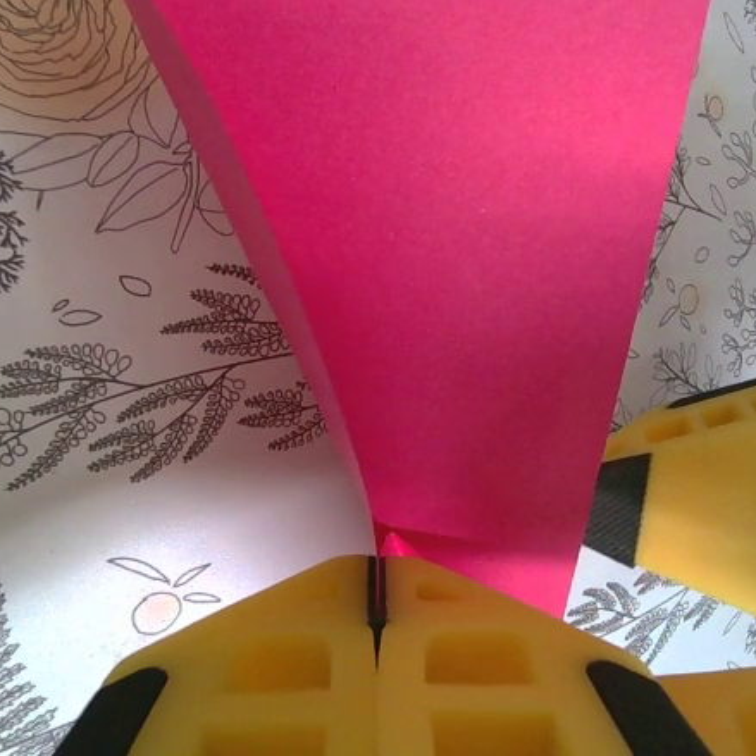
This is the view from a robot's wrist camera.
Query: Which way is the creased magenta-pink paper sheet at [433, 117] from the fingertips, left or right, and how far? (Unit: cm)
Result: right by 0.7
Query: According to the camera on the gripper, do we move up or down to point at the creased magenta-pink paper sheet?
Result: up
Query: Report the distance the creased magenta-pink paper sheet lies ahead of the fingertips along the gripper's heading. (Unit: cm)
Result: 2.5
